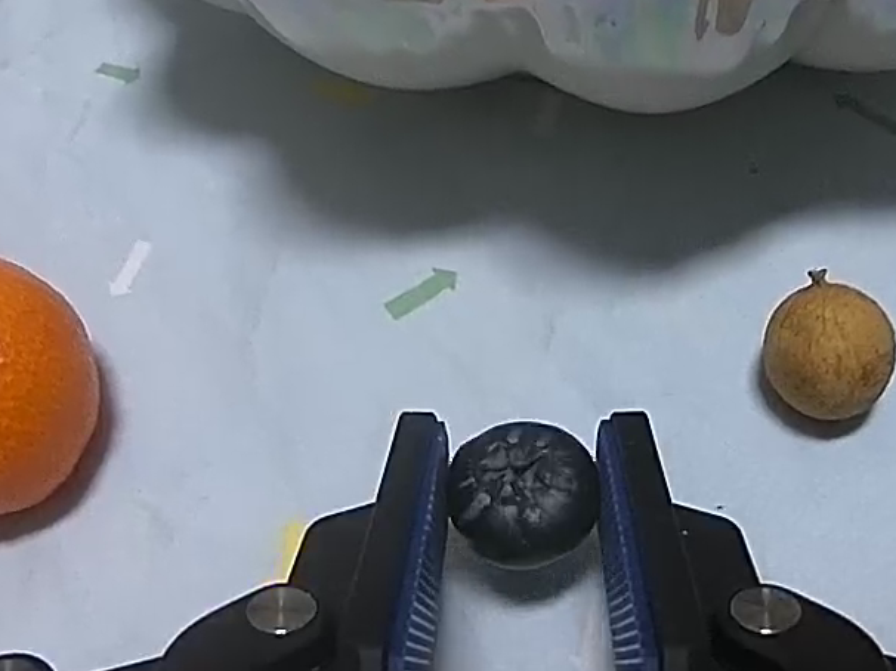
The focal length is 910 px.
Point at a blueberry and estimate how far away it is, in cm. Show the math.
Pixel: (522, 488)
Opposite edges: (524, 421), (524, 568)
Span in pixels = 568 − 421 = 147 px
Real span ≈ 2.1 cm
Depth = focal length × real span ÷ span in pixels = 910 × 2.1 ÷ 147 = 13.0 cm
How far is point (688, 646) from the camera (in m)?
0.07
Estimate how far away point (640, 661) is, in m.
0.08
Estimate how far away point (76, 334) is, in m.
0.15
